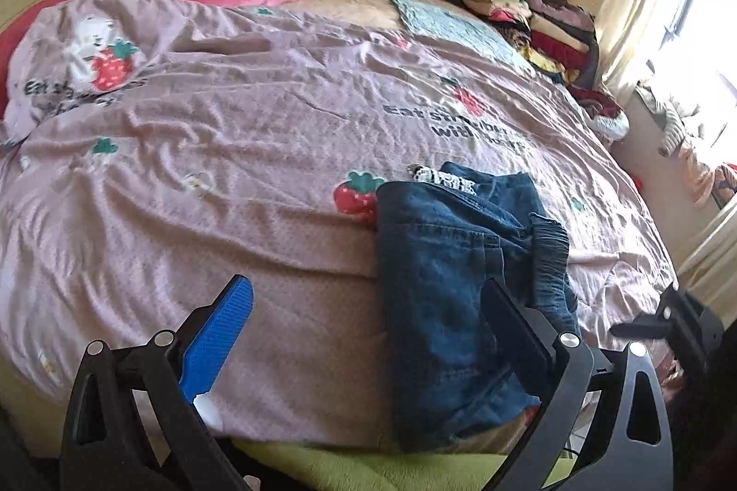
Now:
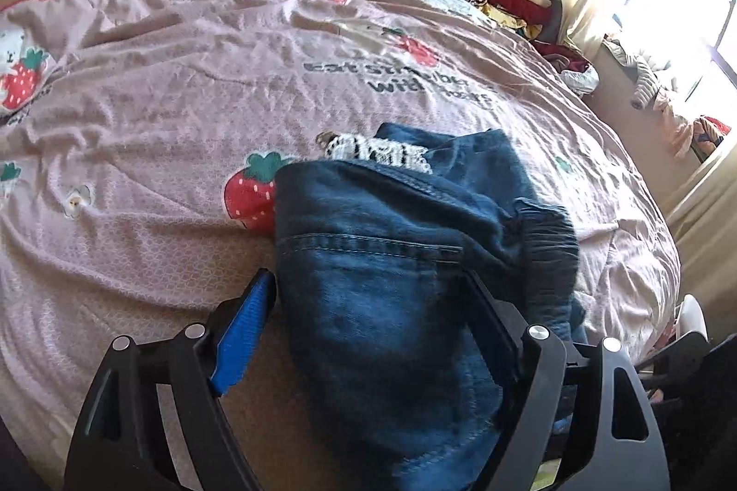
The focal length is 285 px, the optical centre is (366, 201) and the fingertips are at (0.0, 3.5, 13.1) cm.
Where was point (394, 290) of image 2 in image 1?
[455, 258]
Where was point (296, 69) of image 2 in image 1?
[378, 109]
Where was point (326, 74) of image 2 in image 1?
[401, 117]
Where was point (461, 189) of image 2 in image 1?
[495, 207]
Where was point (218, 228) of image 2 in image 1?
[333, 218]
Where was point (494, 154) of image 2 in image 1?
[520, 190]
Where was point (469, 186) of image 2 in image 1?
[501, 208]
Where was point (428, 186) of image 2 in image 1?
[476, 202]
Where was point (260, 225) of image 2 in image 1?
[361, 221]
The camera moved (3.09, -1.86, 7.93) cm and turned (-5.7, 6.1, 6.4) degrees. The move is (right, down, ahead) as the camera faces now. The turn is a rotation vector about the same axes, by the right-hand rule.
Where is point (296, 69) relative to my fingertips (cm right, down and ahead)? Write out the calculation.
In image 1: (378, 109)
Lens distortion: too large to triangulate
Depth ~ 24.5 cm
Right of the camera ~ -6.7 cm
Down from the camera ~ -12.5 cm
Offset = (right, down, depth) - fingertips = (-6.7, -12.5, 24.5) - (0.0, 3.5, 13.1) = (-6.7, -16.0, 11.4) cm
Between the fingers? no
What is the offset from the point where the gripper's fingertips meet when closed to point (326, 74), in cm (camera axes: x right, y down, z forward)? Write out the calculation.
In image 1: (401, 117)
Lens distortion: too large to triangulate
Depth ~ 25.0 cm
Right of the camera ~ -3.8 cm
Down from the camera ~ -12.0 cm
Offset = (right, down, depth) - fingertips = (-3.8, -12.0, 25.0) - (0.0, 3.5, 13.1) = (-3.8, -15.5, 11.9) cm
Between the fingers? no
